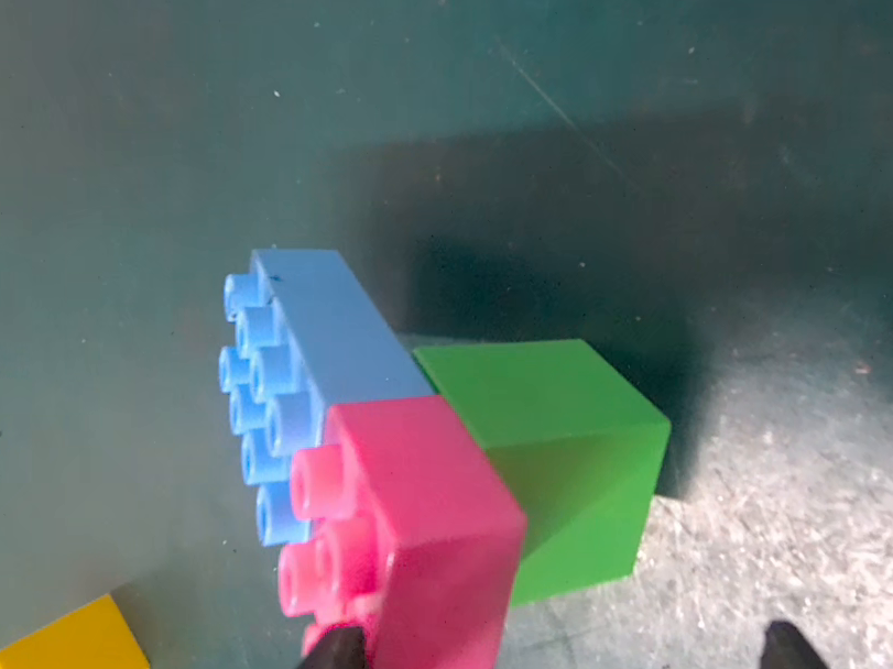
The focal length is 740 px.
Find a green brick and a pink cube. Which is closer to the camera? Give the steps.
Green brick: pixel (573, 435), depth ≈ 12.5 cm
Pink cube: pixel (404, 568), depth ≈ 8.8 cm
Compare the depths: 8.8 < 12.5
Closer to the camera: pink cube
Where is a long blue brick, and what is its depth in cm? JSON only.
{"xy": [316, 352], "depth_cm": 11.9}
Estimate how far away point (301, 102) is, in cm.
19.7
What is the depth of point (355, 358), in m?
0.121
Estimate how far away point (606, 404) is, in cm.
13.8
